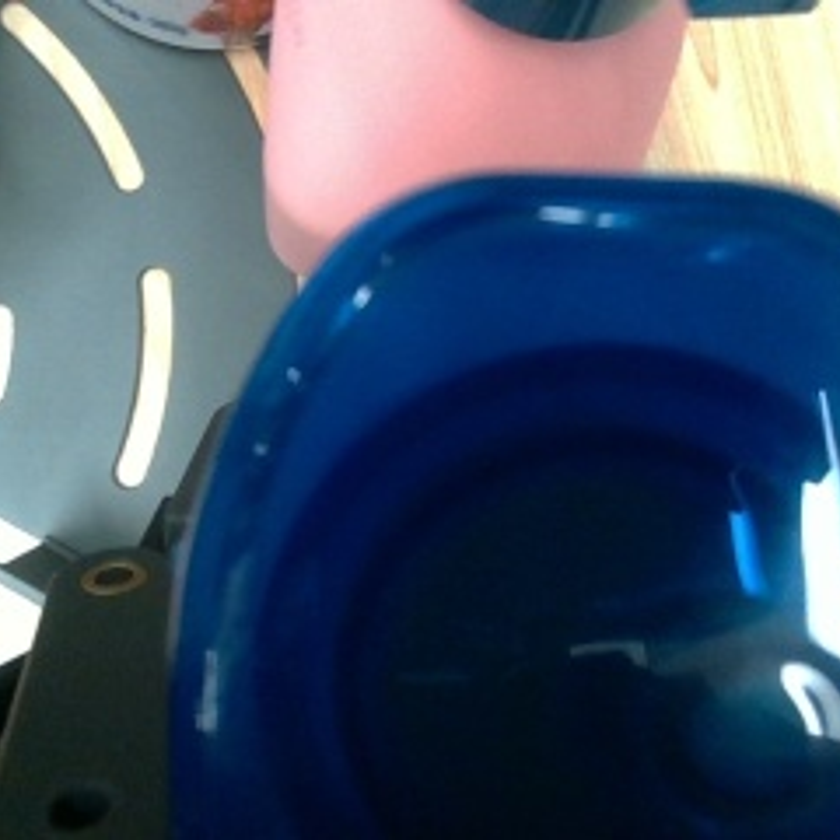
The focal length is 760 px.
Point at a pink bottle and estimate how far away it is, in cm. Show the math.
Location: (421, 96)
Endpoints: (267, 136), (652, 136)
Size in pixels = 652 − 267 = 385 px
Real size ≈ 5.4 cm
Depth = focal length × real size ÷ size in pixels = 760 × 5.4 ÷ 385 = 10.7 cm
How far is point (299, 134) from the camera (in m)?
0.108
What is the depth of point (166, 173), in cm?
19.5
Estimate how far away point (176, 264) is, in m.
0.196
